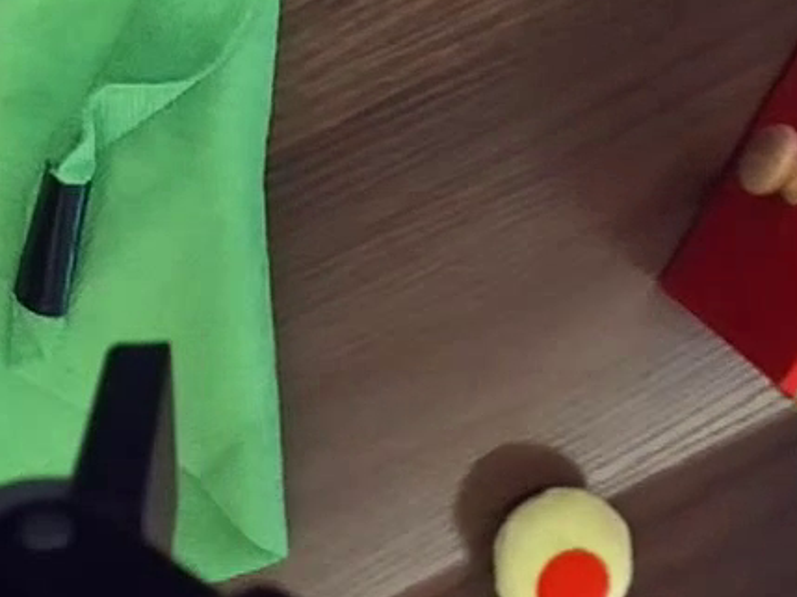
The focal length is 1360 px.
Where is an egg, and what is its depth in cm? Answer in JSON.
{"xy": [563, 545], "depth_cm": 48.7}
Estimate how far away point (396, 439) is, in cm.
48.6
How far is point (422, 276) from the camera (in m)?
0.467
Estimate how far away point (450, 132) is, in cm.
45.2
